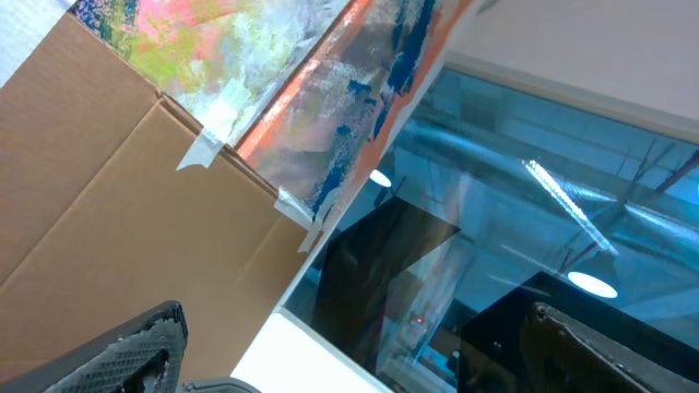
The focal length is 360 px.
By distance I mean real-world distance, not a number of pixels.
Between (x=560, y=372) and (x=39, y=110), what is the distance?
1.554 ft

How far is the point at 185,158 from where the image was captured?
0.517 metres

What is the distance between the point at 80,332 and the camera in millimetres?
502

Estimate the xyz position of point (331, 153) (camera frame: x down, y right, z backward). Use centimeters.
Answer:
(-10.4, -4.8, -84.5)

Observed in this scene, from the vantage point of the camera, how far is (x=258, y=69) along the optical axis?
0.565 m

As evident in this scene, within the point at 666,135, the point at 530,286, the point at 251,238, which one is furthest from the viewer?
the point at 666,135

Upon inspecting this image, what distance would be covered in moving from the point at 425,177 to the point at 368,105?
0.278m

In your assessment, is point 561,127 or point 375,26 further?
point 561,127

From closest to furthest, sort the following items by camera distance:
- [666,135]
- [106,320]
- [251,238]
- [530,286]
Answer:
[106,320] → [251,238] → [530,286] → [666,135]

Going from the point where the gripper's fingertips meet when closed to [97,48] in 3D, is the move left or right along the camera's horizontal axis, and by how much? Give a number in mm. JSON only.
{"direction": "left", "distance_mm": 270}

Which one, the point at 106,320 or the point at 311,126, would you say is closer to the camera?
the point at 106,320

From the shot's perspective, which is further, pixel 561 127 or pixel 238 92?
pixel 561 127

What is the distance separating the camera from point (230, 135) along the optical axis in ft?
1.890

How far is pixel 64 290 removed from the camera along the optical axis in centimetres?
45.6

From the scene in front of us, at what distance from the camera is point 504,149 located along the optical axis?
100.0 centimetres

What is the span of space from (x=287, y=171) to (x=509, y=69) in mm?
749

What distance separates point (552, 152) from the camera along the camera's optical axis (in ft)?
3.166

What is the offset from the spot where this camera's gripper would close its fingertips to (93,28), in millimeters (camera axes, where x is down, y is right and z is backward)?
(-209, -269, -271)

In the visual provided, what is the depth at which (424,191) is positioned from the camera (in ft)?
3.304

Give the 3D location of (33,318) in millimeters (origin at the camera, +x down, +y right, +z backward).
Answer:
(152, -398, -439)

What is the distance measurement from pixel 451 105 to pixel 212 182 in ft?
2.578

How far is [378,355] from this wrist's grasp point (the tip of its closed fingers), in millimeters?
854

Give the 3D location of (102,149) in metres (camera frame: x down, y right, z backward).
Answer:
(-0.057, -0.297, -0.418)

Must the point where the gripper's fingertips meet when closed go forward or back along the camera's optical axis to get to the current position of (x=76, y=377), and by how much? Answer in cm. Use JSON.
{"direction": "back", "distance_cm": 3.4}

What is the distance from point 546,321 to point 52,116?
1.544 feet

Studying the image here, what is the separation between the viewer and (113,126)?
418mm

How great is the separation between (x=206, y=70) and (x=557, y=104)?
3.131 feet
